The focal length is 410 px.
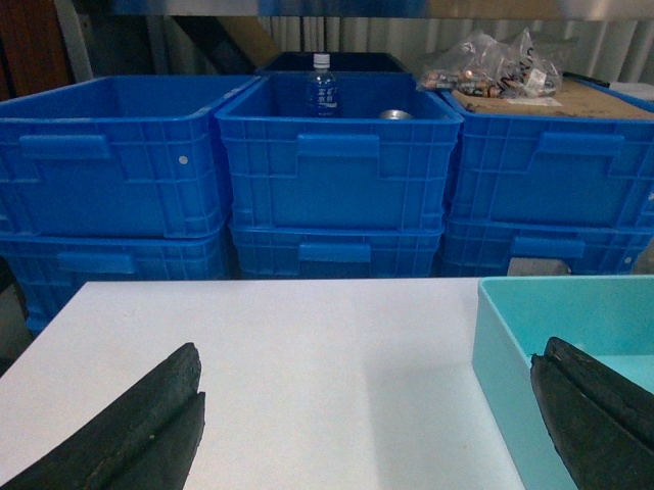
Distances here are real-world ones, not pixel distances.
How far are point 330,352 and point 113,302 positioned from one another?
0.963 feet

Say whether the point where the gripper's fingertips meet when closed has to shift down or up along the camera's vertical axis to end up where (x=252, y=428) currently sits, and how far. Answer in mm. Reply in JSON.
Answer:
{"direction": "down", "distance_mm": 133}

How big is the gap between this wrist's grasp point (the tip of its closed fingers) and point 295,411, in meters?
0.317

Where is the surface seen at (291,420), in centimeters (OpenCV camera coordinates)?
(-4.2, 15.1, 38.1)

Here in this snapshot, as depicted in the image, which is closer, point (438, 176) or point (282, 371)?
point (282, 371)

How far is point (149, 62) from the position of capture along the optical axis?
110.1 centimetres

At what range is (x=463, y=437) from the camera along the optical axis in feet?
1.195

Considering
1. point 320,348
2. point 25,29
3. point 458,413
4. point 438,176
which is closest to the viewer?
point 458,413

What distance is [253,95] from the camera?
2.249 ft

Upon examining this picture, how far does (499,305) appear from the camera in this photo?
41.1cm

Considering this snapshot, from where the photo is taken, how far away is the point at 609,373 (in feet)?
0.274

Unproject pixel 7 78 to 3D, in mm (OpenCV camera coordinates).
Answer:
(-639, -348, 797)

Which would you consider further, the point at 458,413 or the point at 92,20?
the point at 92,20

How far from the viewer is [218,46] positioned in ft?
4.106

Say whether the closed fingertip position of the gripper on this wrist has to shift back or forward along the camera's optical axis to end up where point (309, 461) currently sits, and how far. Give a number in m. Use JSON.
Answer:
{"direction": "forward", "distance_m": 0.245}

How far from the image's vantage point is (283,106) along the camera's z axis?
2.906 feet

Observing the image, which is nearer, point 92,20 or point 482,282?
point 482,282

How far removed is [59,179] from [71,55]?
0.501m

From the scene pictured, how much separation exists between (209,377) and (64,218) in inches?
12.57

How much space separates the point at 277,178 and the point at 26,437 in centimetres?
38.1

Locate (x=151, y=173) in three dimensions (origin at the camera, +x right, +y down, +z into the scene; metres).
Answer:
(-0.230, -0.104, 0.510)

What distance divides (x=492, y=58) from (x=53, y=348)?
795mm

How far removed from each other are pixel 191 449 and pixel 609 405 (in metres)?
0.089

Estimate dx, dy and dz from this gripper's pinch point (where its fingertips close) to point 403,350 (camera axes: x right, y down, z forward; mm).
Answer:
(64, 82, 359)

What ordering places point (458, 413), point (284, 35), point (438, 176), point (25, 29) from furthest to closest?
point (284, 35) → point (25, 29) → point (438, 176) → point (458, 413)

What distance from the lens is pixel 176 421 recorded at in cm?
8.7

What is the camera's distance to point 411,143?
20.71 inches
